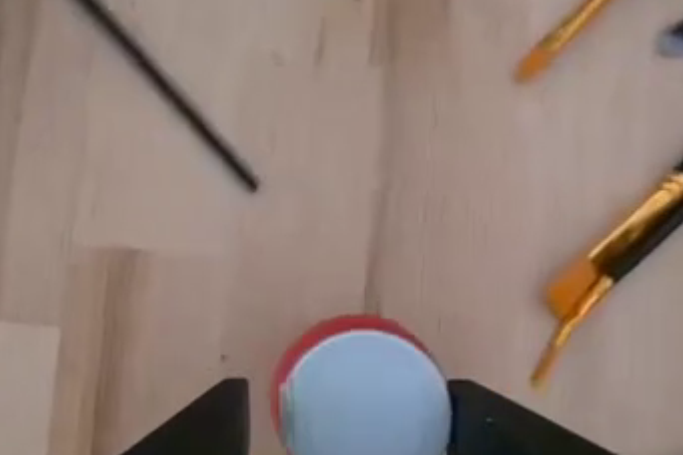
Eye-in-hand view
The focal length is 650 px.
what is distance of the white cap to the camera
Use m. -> approximately 0.101 metres
